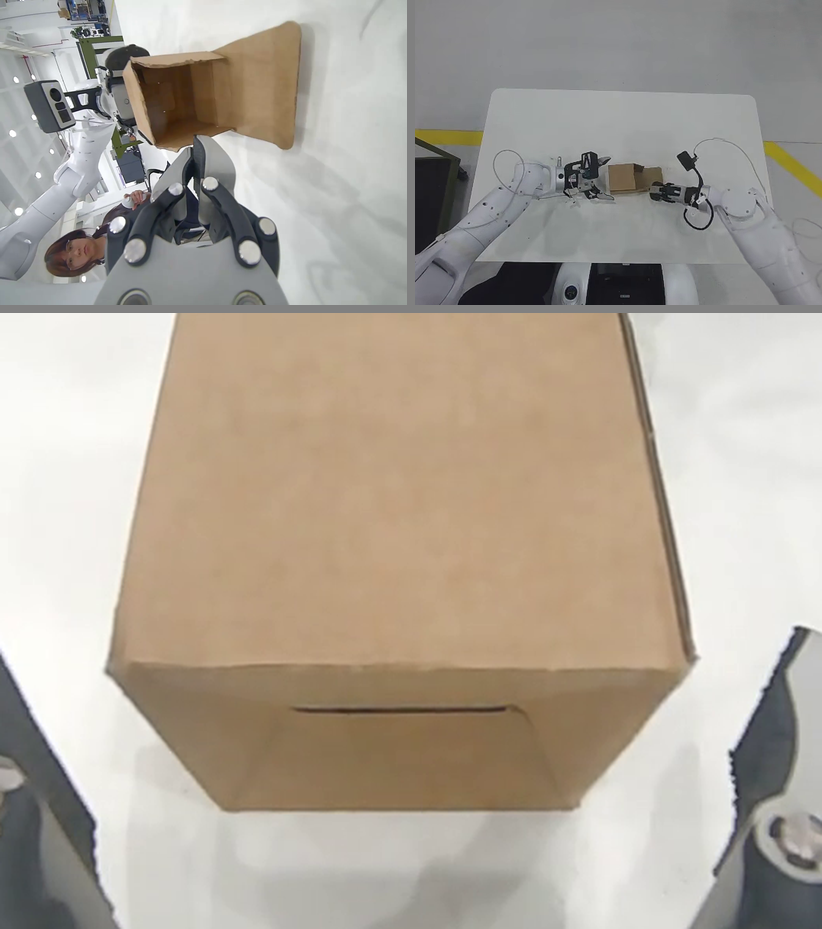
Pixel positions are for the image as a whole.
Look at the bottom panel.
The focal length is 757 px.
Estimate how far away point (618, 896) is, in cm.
16.1
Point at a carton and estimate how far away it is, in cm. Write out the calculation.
Pixel: (399, 545)
Edge pixels: (129, 534), (673, 534)
Span in pixels = 673 − 129 = 544 px
Physical span ≈ 8.1 cm
Depth = focal length × physical span / span in pixels = 757 × 8.1 / 544 = 11.3 cm
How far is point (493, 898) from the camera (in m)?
0.161
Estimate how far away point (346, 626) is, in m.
0.102
